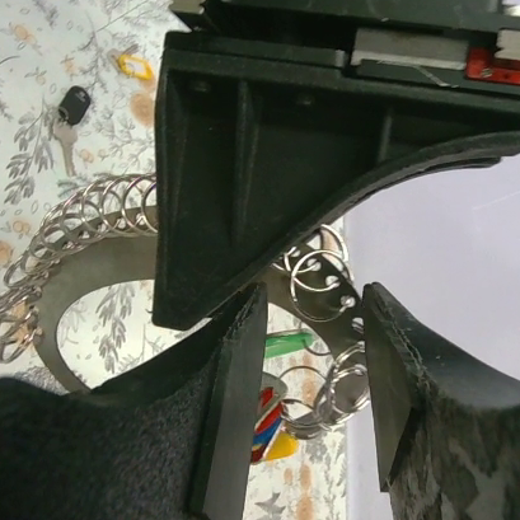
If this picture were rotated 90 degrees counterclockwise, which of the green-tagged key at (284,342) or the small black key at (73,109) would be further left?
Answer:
The small black key.
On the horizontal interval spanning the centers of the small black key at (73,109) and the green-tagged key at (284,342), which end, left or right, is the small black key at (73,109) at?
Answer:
Left.
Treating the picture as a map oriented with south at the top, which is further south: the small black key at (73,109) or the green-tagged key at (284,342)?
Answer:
The small black key.
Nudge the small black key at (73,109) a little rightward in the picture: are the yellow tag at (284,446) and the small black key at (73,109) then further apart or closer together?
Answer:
Closer together.
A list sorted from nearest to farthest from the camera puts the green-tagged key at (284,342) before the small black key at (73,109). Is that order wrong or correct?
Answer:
Correct.
